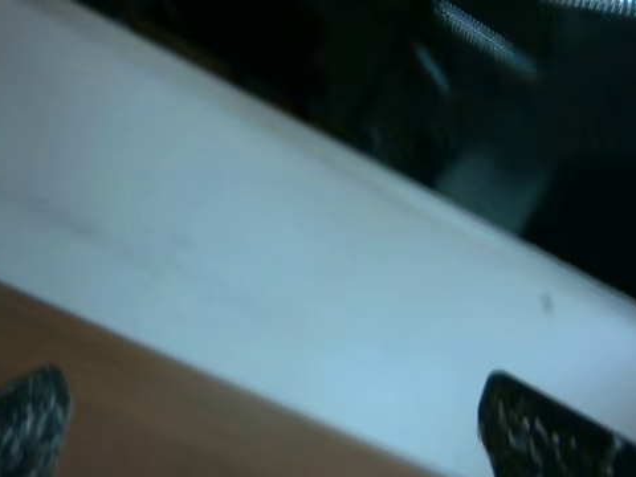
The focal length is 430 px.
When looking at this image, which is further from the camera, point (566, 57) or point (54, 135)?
point (566, 57)

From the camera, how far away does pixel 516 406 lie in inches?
3.44

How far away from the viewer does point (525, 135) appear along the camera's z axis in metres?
0.632

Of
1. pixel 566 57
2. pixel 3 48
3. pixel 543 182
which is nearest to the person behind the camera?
pixel 3 48

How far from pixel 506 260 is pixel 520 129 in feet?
0.620

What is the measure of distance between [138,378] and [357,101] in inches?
18.32

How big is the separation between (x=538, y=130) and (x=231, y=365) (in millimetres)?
567

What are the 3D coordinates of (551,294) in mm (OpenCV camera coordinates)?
(355, 86, 684)

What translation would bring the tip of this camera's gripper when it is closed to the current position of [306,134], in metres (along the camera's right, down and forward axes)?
(-0.008, -0.173, 0.482)

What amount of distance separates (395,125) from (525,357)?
0.426 meters

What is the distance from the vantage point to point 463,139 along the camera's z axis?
2.044ft

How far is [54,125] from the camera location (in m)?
0.534

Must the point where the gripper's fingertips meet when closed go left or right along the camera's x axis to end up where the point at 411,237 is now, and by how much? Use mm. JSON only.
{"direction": "right", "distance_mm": 141}

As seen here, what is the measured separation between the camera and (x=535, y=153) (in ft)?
2.100

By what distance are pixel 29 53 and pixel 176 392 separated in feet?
1.539

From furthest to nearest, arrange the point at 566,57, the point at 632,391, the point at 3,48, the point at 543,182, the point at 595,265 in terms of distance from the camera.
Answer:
the point at 632,391 > the point at 595,265 > the point at 543,182 > the point at 566,57 > the point at 3,48

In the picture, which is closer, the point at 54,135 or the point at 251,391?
the point at 54,135

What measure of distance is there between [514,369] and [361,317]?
0.897 feet

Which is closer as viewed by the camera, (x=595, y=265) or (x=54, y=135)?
(x=54, y=135)

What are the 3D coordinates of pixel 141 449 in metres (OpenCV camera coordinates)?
(-0.187, 0.224, 0.438)

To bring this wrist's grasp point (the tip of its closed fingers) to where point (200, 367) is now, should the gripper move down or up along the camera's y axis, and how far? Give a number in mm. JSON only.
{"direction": "down", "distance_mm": 155}

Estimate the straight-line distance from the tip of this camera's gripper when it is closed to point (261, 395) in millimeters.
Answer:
578

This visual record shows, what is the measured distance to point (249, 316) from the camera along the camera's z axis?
64.2 cm

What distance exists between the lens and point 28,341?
1.593ft

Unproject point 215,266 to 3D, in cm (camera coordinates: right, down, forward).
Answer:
(-15.0, 4.1, 61.4)

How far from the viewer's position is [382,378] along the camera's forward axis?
2.286 feet

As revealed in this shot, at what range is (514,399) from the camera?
8.8cm
